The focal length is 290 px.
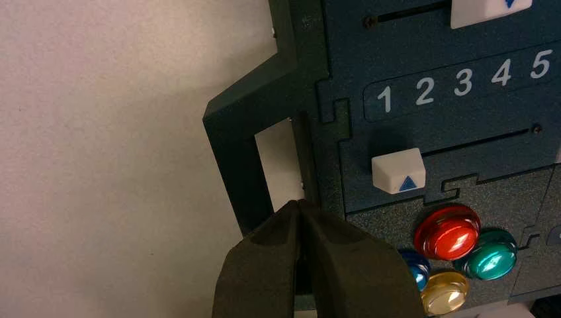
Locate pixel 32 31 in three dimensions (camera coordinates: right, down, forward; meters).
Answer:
(-0.136, -0.072, 0.156)

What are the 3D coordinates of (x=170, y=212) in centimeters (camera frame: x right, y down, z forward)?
(-8.5, 4.0, 22.2)

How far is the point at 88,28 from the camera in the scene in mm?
159

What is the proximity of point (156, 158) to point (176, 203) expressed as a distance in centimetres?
4.0

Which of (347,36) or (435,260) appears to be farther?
(435,260)

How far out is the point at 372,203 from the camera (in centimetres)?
12.8

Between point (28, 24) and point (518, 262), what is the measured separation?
0.996 ft

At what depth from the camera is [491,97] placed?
109 mm

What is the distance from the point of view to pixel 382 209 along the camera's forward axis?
13.0 centimetres

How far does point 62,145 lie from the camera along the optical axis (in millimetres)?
188

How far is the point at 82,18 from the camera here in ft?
0.51

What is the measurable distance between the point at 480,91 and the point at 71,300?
1.093 feet

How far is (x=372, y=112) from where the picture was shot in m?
0.11

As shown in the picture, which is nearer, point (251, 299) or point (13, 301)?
point (251, 299)

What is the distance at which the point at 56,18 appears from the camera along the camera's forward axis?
0.15 m

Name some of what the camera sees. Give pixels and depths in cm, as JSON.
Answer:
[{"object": "handle", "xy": [247, 132], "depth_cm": 10.6}, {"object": "white slider", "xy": [398, 171], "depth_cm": 10.6}]

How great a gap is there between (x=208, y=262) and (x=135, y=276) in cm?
6.4

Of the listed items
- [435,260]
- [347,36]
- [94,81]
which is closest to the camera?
[347,36]
